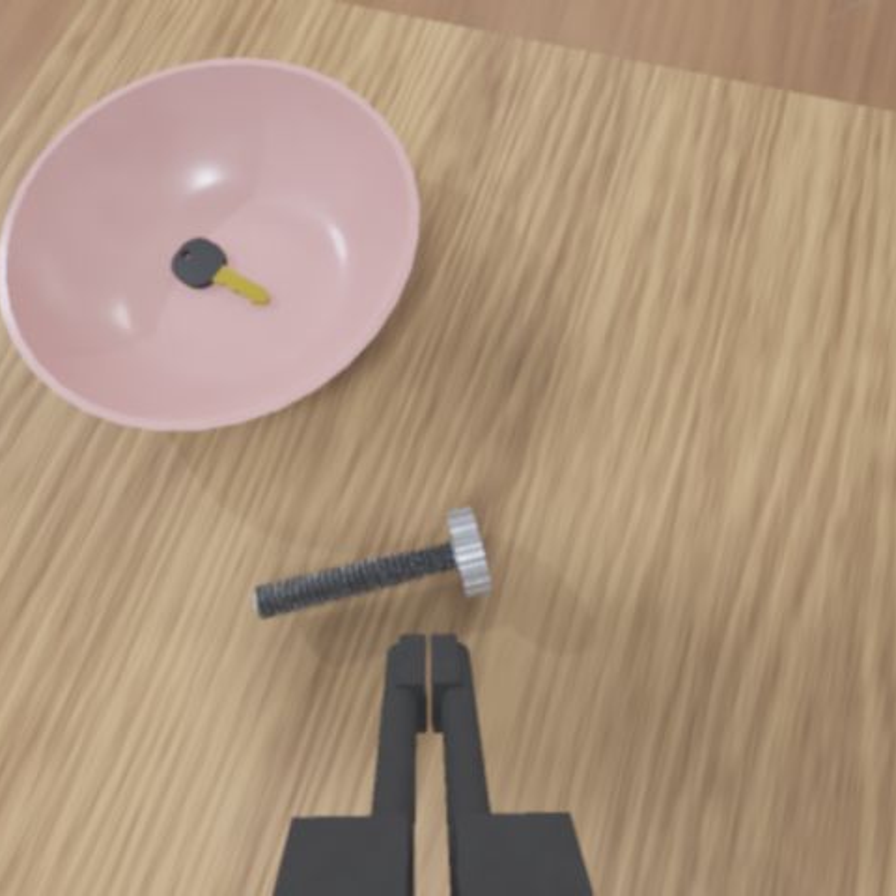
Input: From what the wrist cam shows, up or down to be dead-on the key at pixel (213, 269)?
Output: up
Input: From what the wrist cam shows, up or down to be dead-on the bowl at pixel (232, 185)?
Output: up
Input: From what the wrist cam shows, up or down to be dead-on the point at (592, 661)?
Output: down
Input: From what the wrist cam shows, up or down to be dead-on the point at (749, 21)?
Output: up
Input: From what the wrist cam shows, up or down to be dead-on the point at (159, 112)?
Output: up
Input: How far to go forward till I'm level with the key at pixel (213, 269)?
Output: around 12.4 centimetres
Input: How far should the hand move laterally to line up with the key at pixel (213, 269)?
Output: 8.5 centimetres left
